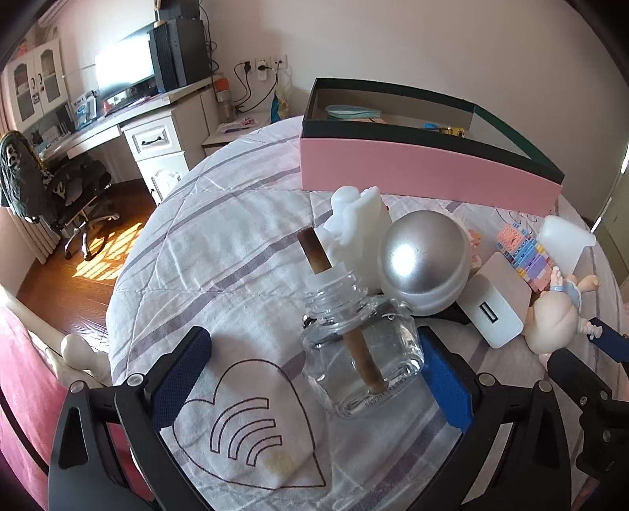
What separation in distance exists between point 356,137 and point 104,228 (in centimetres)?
193.1

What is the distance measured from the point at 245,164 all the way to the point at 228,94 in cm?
118.1

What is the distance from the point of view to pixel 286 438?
0.078m

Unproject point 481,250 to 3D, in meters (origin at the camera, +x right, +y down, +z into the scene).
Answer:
(0.126, -0.006, 0.144)

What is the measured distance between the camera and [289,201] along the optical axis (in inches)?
6.96

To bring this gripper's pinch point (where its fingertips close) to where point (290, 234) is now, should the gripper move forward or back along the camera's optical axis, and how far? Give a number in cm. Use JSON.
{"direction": "forward", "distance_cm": 2.2}

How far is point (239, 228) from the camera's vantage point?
0.157m

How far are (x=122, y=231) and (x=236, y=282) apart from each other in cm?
167.7

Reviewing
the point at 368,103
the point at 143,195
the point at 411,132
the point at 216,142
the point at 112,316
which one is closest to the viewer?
the point at 112,316

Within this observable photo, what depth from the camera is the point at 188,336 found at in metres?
0.093

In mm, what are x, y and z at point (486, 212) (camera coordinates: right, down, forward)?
(161, -41, 173)

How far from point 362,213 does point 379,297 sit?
33 millimetres

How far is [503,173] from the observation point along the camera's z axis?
15.1 centimetres

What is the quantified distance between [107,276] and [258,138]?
1356 mm

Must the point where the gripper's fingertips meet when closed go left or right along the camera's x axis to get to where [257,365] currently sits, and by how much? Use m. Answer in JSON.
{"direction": "left", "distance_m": 0.023}

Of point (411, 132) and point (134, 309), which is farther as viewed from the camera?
point (411, 132)

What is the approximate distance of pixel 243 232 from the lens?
0.505 feet

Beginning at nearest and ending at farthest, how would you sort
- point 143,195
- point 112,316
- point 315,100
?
point 112,316, point 315,100, point 143,195

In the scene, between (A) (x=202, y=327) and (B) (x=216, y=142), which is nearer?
(A) (x=202, y=327)

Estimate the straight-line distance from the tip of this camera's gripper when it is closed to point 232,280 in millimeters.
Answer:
48

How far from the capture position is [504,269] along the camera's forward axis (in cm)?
10.4

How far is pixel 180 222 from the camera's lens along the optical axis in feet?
0.536

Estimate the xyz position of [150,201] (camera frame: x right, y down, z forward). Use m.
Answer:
(-1.138, -0.416, 1.444)

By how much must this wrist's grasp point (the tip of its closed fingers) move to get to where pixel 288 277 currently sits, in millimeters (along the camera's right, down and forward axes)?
(-11, -25, 0)

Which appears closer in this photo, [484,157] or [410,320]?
[410,320]

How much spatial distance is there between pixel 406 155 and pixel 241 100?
1.335 metres

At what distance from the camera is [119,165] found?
147.5 centimetres
